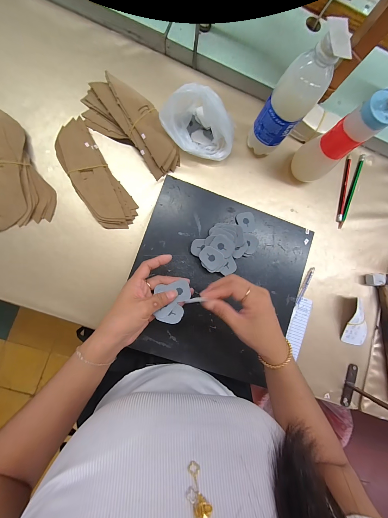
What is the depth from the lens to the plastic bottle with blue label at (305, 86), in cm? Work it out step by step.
Opposite edges: (347, 21), (250, 149)
Physical span across the view ≈ 25.4 cm
Span in the image = √((347 - 250)² + (149 - 21)²) = 161 px
Focal length ≈ 220 px
Depth = focal length · physical span / span in the image = 220 · 25.4 / 161 = 34.7 cm
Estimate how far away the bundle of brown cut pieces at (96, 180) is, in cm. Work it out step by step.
Opposite edges: (61, 127), (125, 229)
Physical span across the view ≈ 21.1 cm
Span in the image = √((125 - 61)² + (229 - 127)²) = 120 px
Depth = focal length · physical span / span in the image = 220 · 21.1 / 120 = 38.7 cm
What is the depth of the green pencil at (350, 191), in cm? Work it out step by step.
Opposite edges: (363, 154), (339, 228)
Physical span across the view ≈ 16.4 cm
Span in the image = √((363 - 339)² + (228 - 154)²) = 78 px
Depth = focal length · physical span / span in the image = 220 · 16.4 / 78 = 46.3 cm
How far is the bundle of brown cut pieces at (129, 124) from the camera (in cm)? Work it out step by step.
Opposite edges: (87, 91), (179, 163)
Physical span across the view ≈ 21.1 cm
Span in the image = √((179 - 87)² + (163 - 91)²) = 117 px
Depth = focal length · physical span / span in the image = 220 · 21.1 / 117 = 39.7 cm
